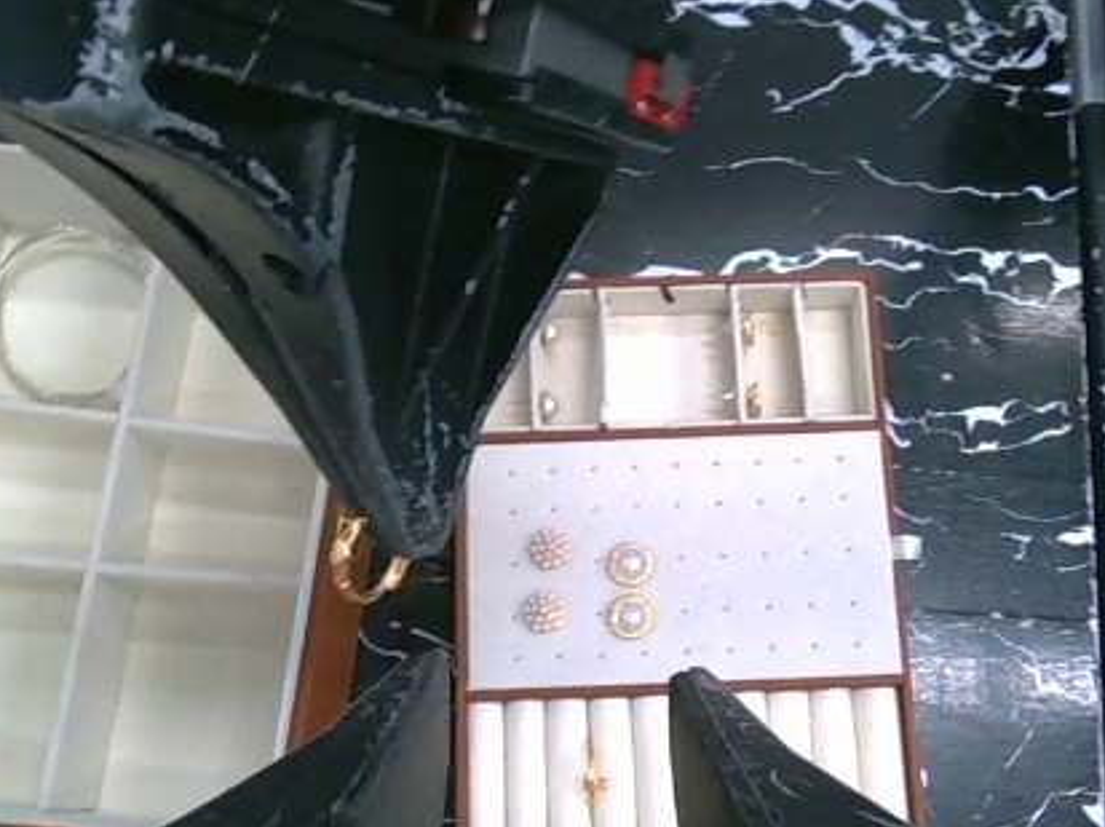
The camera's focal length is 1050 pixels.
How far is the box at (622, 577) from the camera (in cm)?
36.4
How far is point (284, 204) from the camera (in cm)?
11.4
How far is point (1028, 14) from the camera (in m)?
0.435
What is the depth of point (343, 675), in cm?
36.5
